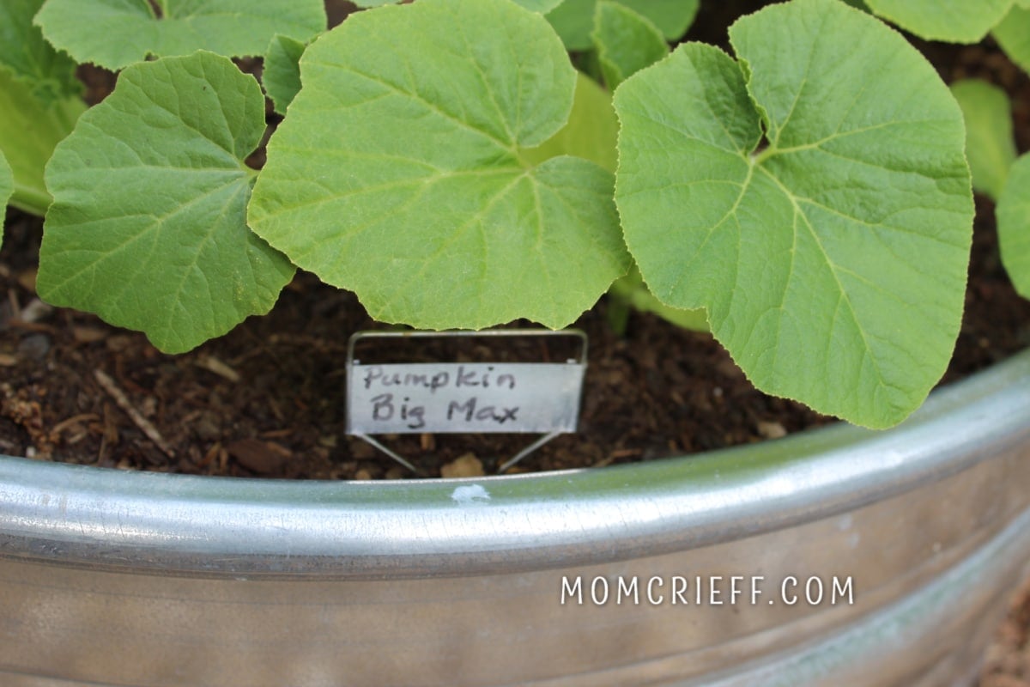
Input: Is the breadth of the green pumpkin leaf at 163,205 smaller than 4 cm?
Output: No.
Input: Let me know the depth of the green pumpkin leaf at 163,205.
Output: I'd estimate 54.2 cm.
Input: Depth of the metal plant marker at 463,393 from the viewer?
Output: Somewhere near 58.6 cm.
